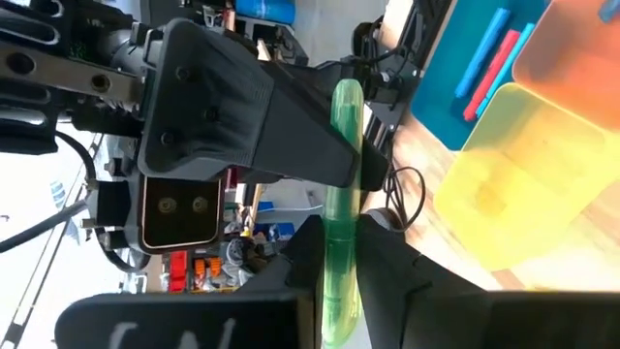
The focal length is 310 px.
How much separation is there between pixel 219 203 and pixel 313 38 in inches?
134.98

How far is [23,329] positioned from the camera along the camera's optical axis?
261.3cm

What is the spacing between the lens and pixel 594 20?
0.313m

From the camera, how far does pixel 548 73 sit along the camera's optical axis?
1.121 ft

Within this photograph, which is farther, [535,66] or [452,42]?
[452,42]

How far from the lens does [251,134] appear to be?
108 mm

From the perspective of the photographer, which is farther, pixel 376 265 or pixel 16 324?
pixel 16 324

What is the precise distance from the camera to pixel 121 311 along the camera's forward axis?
0.116ft

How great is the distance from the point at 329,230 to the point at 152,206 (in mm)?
99

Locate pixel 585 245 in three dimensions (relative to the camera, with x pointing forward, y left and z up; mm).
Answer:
(323, -285, -71)

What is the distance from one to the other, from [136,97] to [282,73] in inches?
2.17

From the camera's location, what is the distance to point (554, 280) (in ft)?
1.150

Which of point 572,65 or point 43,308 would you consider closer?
point 572,65

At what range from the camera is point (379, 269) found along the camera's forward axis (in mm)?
77

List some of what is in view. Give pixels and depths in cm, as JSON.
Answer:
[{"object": "marker", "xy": [341, 223], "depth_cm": 9.8}]

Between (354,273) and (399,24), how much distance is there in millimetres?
630

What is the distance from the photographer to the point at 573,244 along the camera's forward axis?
0.334 meters

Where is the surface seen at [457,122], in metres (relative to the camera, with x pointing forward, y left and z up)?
(0.463, -0.215, 0.081)
